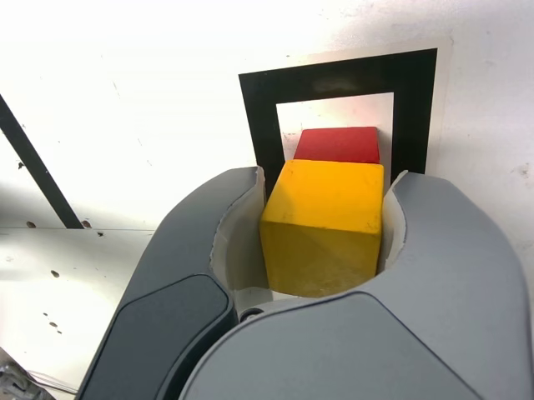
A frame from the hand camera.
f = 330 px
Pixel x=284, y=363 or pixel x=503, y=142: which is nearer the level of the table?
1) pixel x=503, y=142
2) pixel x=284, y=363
1
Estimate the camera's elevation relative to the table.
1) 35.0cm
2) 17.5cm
2
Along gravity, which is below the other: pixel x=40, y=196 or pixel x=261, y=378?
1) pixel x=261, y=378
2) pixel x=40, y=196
2
